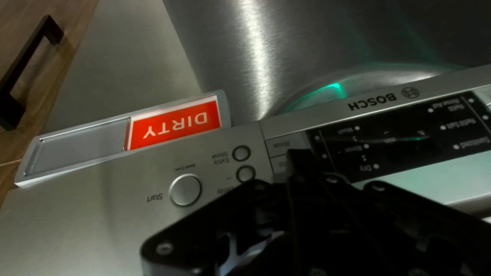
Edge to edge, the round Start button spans 2.2 centimetres.
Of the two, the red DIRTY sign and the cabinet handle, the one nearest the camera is the red DIRTY sign.
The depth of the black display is 18.7 centimetres.
